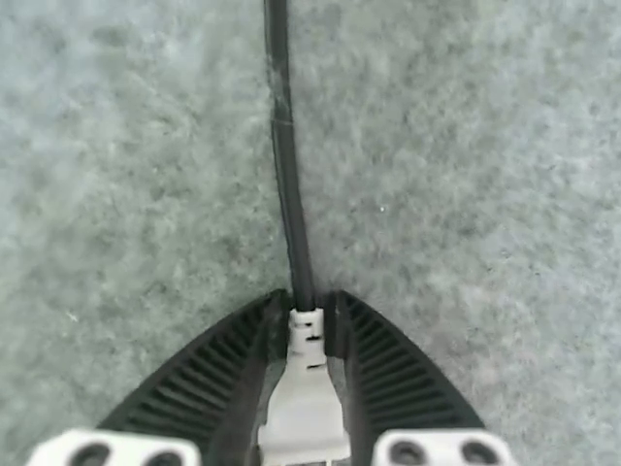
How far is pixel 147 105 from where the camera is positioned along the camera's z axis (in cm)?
10.5

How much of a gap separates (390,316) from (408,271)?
14 mm

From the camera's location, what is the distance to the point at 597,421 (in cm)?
13.9

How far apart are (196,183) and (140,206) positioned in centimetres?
1.5

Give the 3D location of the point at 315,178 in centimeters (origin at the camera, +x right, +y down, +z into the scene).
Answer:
(0.2, -1.3, 11.4)

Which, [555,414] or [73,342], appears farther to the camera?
[555,414]

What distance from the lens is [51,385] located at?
0.111m

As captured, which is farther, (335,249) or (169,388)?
(335,249)

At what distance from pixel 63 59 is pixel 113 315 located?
0.061 metres

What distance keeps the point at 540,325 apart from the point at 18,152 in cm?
14.6

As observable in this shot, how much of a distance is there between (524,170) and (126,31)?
10.7cm

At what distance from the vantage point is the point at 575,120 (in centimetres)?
12.2

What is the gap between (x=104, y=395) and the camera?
0.114m

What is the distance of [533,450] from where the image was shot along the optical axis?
13.7 cm

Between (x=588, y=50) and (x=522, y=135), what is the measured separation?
0.029 m

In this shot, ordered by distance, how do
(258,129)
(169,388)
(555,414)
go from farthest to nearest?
(555,414) > (258,129) > (169,388)

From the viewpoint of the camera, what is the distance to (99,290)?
11.0 centimetres

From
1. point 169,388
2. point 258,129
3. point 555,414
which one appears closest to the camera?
point 169,388

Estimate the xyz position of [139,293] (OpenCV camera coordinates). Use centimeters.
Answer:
(-4.2, 1.7, 11.1)

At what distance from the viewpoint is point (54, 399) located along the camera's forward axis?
4.41 inches

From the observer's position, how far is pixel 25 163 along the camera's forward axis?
0.102 metres

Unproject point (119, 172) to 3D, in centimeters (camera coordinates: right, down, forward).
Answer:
(-4.5, -1.3, 10.7)
